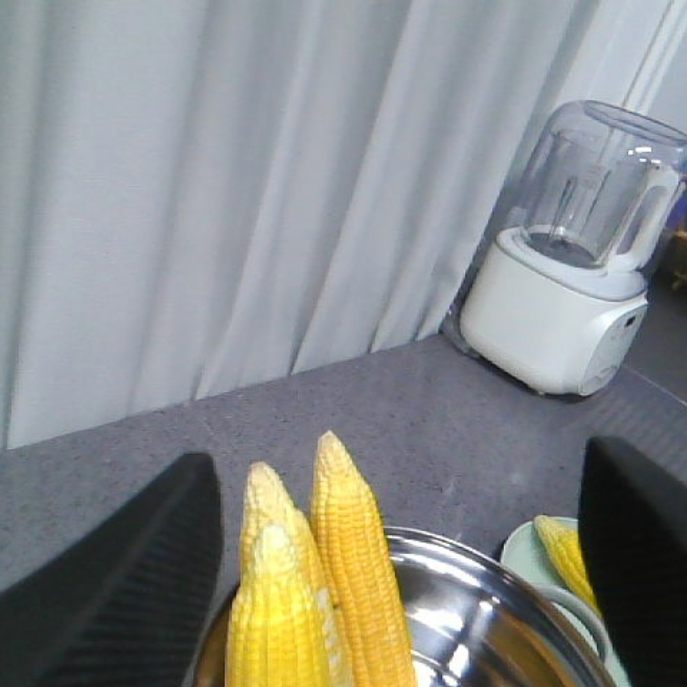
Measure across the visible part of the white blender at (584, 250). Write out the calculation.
Physical size ≈ 20.7 cm
Endpoints: (509, 216), (646, 278)
Size in the image = √((646 − 509)² + (278 − 216)²) = 150 px
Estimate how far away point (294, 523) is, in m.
0.37
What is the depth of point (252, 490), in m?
0.37
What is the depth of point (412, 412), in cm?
83.4
